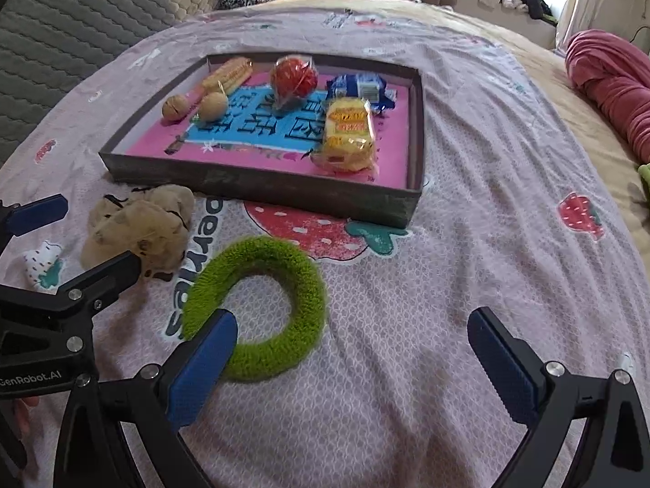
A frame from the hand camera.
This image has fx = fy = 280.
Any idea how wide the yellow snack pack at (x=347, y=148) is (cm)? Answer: 3.9
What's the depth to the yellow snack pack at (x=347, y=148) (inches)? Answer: 7.9
